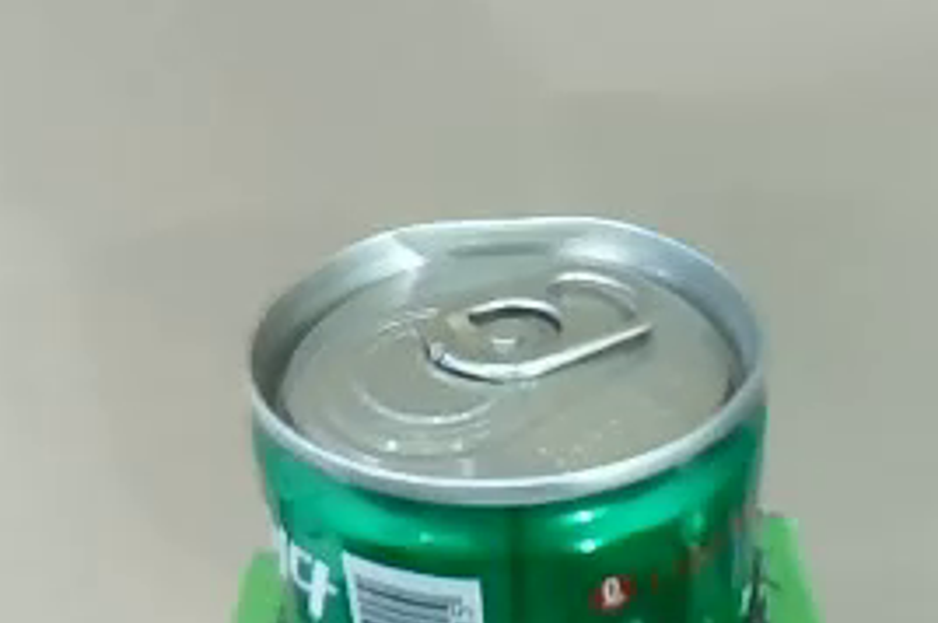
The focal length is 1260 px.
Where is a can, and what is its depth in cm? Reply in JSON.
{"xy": [502, 411], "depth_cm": 11.3}
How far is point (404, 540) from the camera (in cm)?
10.7
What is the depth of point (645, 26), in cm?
18.7
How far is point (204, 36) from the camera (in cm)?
20.2
